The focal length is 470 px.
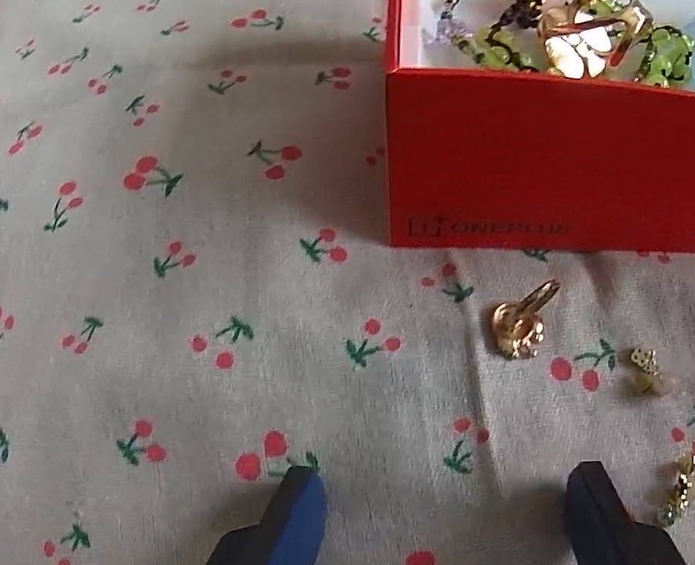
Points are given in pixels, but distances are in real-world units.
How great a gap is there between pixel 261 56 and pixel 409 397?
0.127 metres

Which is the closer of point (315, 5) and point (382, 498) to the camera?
point (382, 498)

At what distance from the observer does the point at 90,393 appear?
13.0 centimetres

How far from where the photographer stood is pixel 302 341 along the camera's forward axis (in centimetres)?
13.2

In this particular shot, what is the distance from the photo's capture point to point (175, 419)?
12.6cm

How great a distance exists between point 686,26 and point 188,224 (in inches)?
5.94

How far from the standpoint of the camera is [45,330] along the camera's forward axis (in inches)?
5.50

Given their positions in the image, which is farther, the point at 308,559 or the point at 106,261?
the point at 106,261

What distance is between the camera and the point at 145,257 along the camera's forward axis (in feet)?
0.478

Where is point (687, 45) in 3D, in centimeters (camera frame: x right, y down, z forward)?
(8.9, -6.8, 12.4)

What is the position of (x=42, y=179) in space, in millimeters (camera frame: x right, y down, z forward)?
(-102, -35, 165)

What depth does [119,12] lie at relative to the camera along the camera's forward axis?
0.691 ft

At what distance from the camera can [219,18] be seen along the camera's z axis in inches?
7.71

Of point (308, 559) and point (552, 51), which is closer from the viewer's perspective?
point (308, 559)

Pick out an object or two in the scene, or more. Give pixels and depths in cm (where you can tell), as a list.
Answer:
- gold ring [519, 323]
- gold earring [681, 488]: 10.8 cm
- small stud [646, 373]: 12.4 cm
- red box [643, 173]: 11.4 cm

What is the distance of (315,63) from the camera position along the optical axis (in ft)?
0.589

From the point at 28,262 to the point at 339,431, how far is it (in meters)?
0.107

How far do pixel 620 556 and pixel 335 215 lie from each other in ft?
0.352
